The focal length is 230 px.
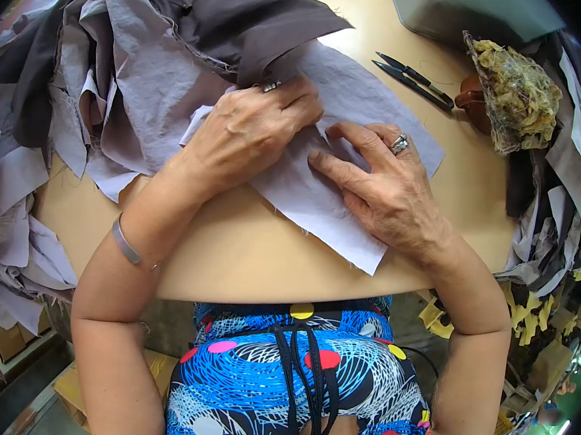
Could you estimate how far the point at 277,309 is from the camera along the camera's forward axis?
0.243 m

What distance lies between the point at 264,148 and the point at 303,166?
56 mm

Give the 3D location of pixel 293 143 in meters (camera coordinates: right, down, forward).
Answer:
(0.003, -0.063, 0.190)

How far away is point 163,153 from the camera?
0.181m

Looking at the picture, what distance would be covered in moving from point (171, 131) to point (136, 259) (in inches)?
4.59

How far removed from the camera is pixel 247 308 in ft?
0.822

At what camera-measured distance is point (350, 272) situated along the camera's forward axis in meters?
0.209

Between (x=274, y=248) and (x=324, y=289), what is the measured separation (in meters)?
0.063

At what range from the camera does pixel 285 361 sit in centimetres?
15.6

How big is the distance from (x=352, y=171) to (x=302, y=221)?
0.059 meters

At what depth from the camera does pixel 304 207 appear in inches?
7.76

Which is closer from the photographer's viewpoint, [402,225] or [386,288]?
[402,225]

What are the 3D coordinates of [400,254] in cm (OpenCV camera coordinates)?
(11.0, 3.6, 20.7)

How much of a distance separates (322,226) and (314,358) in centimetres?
11.3

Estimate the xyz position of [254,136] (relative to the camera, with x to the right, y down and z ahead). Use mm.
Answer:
(-23, -52, 139)

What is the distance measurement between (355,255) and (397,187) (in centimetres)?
6.6

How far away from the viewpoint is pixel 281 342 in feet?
0.570

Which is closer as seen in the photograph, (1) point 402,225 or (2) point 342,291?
(1) point 402,225

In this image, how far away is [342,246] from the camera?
18.4 centimetres

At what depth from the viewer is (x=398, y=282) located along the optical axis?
0.690 feet
